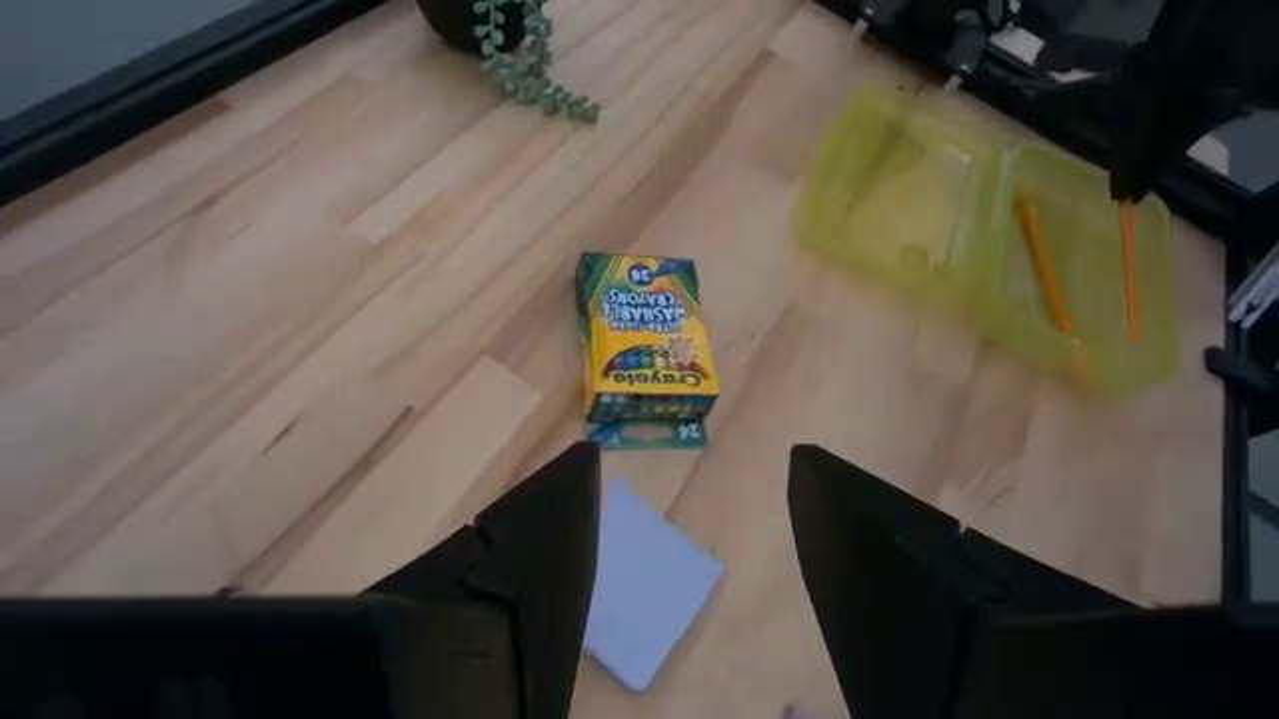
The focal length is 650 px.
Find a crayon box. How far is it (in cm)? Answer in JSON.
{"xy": [644, 344], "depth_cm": 37.6}
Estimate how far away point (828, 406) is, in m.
0.418
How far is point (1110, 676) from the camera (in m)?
0.043
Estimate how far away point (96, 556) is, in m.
0.279
